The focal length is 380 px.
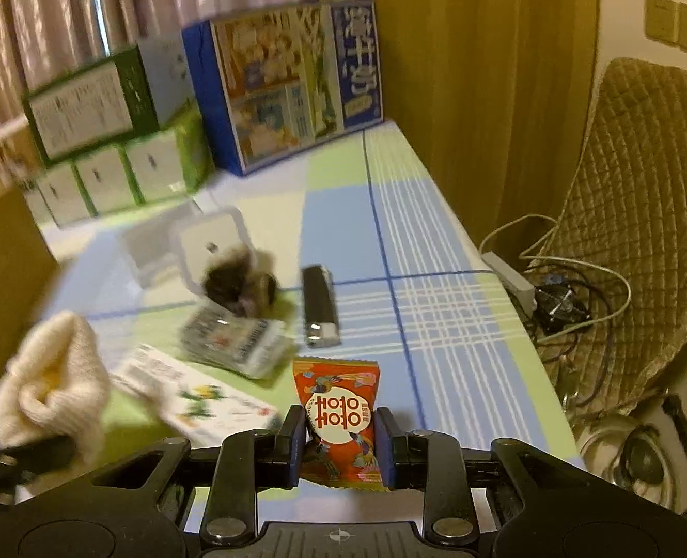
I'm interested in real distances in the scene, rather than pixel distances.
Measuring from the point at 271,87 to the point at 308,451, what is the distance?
0.476 metres

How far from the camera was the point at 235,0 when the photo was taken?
1.109 metres

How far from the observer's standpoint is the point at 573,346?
2.107 ft

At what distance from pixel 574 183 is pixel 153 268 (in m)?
0.767

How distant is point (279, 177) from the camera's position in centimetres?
49.2

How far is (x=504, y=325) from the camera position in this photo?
10.67 inches

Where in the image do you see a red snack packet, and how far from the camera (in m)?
[340, 415], 0.131 m

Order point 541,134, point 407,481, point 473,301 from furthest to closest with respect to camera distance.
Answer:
point 541,134 > point 473,301 > point 407,481

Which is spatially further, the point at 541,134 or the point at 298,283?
the point at 541,134

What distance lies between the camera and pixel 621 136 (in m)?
0.532

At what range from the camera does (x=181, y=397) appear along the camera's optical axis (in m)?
0.212

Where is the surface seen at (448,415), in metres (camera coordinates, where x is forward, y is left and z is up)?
(0.218, -0.064, -0.081)

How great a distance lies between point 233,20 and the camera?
38.6 cm

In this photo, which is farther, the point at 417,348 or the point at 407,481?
the point at 417,348

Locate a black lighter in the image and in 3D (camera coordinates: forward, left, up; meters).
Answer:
(318, 306), at (0.292, 0.018, -0.021)

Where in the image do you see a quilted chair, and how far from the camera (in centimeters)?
(659, 235), 46.9 centimeters

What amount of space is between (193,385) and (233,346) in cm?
4.0

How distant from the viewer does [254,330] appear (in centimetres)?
25.6

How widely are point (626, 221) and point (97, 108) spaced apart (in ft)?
2.746

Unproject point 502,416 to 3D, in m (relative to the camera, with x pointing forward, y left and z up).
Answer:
(0.213, -0.099, -0.082)
